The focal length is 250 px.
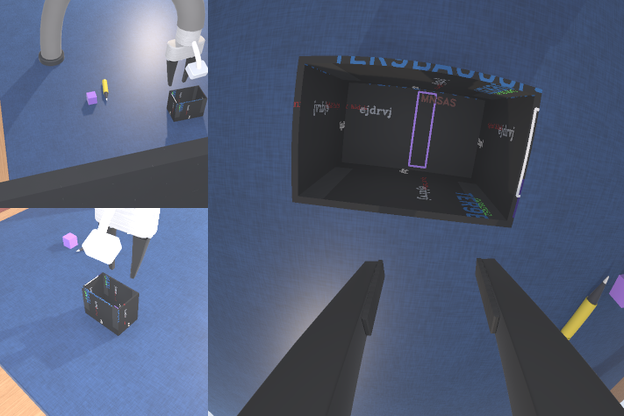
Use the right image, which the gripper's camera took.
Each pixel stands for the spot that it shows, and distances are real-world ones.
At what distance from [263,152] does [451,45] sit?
0.152 metres

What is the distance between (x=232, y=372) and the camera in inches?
11.19

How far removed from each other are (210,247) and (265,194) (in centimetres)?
10.4

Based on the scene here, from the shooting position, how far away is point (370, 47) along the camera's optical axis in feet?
0.446

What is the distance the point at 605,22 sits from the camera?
0.120m

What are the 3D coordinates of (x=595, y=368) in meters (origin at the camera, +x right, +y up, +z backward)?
(0.310, -0.278, -0.292)

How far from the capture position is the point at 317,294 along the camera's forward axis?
207mm

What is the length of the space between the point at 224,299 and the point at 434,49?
319mm

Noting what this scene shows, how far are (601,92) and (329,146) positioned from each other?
0.201 meters

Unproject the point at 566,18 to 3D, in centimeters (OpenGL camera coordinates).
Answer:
(11.1, 14.1, -12.3)

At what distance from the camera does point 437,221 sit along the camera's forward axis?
18.1cm

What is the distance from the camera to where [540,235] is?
0.188m

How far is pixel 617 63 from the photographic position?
133mm

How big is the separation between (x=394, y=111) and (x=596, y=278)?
0.252m

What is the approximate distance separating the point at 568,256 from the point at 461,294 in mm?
105

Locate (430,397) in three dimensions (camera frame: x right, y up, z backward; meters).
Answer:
(0.019, -0.266, -0.282)

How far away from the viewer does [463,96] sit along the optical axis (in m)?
0.145

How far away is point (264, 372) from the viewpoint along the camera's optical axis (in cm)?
27.1
